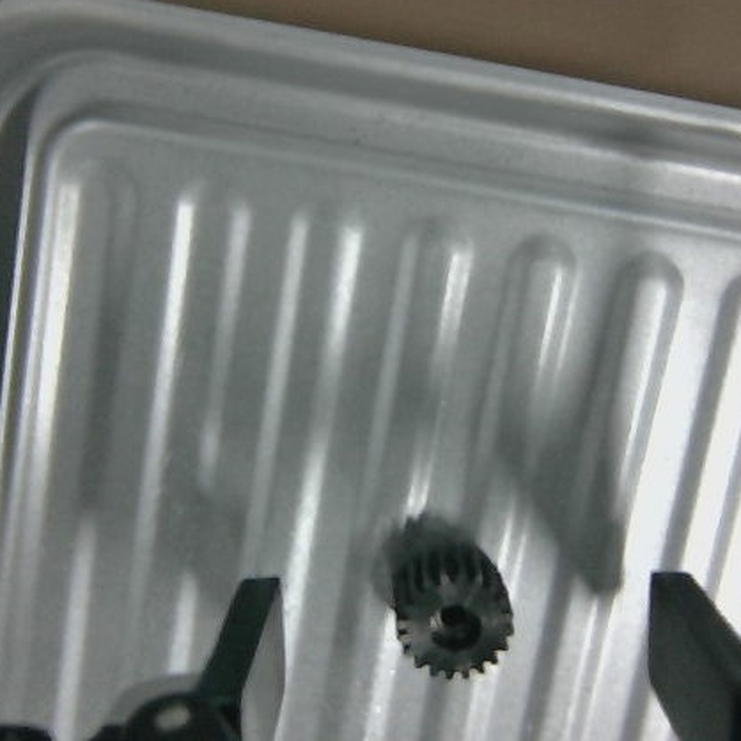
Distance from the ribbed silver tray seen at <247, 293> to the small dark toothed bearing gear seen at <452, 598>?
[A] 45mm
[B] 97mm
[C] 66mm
C
